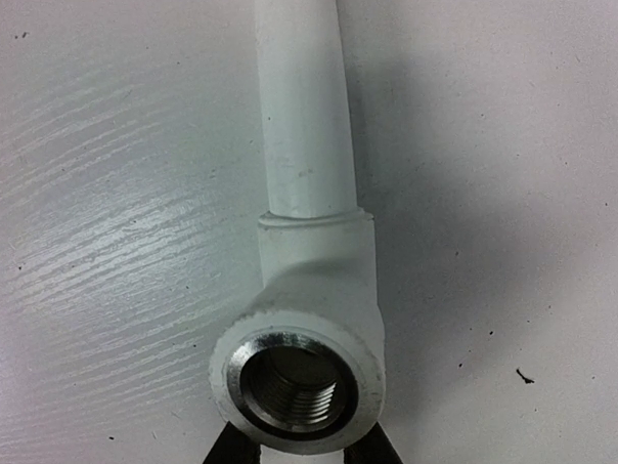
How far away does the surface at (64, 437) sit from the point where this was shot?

11.2 centimetres.

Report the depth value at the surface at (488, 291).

13.9 centimetres.

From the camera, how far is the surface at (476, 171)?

13.1 centimetres.

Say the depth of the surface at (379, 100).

12.0 centimetres.

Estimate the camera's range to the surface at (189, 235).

11.3 centimetres.

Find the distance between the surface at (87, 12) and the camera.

9.4 centimetres.

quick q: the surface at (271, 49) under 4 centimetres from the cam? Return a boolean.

False

